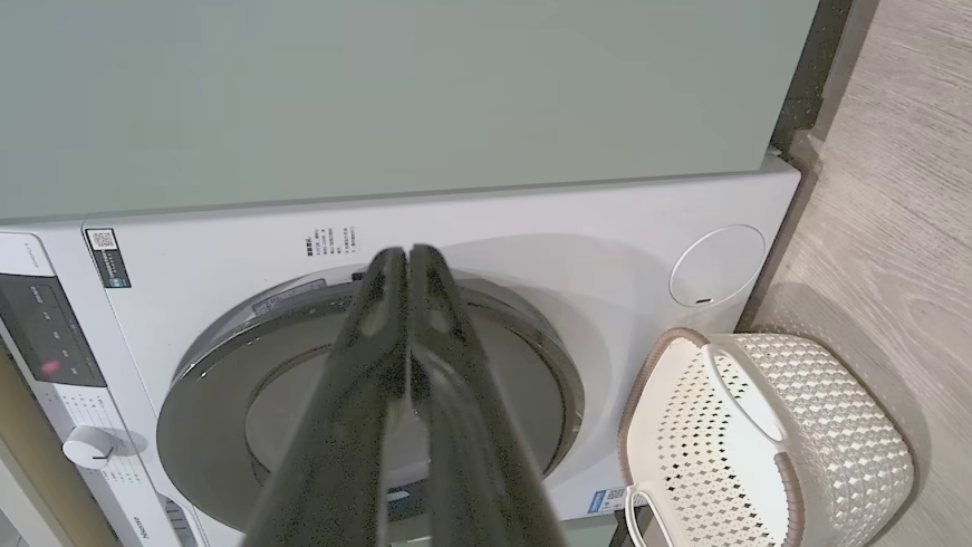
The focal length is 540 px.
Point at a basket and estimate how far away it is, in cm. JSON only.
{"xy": [827, 452], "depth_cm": 43.9}
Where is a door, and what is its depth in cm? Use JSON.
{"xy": [215, 395], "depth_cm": 55.6}
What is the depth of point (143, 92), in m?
0.408
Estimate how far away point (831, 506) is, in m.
0.422
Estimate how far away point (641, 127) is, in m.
0.487
